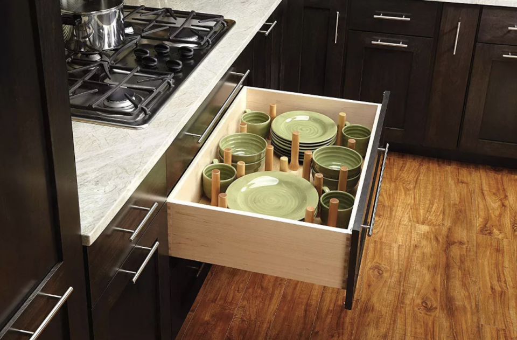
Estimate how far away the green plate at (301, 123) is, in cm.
215.8
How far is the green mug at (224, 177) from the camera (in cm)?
188.5
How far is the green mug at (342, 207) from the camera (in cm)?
179.5
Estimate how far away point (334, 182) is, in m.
1.92
